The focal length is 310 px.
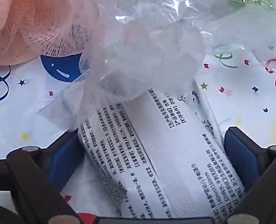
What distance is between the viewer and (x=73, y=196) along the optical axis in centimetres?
14.9

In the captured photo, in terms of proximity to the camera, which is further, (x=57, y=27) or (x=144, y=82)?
(x=57, y=27)

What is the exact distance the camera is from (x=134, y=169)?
0.367 feet

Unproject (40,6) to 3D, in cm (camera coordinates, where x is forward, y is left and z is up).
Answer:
(13.7, 4.9, 5.0)

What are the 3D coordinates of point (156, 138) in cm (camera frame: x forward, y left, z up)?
(11.2, -0.7, -1.0)

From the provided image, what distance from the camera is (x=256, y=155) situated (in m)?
0.097

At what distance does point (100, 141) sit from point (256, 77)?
4.40 inches

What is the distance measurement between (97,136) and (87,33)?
0.057m

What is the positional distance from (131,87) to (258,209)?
7.4cm

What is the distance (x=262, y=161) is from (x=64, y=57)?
13.0 centimetres

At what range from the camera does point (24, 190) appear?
7.3 centimetres

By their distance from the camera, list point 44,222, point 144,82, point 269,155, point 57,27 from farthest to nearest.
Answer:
point 57,27 > point 144,82 > point 269,155 > point 44,222

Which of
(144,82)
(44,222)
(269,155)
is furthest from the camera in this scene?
(144,82)

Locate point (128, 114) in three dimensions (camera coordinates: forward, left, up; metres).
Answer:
(0.119, 0.003, -0.001)

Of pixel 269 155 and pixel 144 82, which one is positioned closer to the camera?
pixel 269 155

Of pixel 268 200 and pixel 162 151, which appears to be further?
pixel 162 151

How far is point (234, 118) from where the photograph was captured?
170mm

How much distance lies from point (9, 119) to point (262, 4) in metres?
0.185

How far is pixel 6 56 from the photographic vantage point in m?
0.161

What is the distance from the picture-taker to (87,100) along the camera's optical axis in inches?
5.02

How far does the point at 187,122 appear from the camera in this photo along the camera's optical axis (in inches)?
4.50

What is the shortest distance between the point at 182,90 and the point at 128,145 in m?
0.033

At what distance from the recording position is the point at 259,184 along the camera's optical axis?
73 millimetres
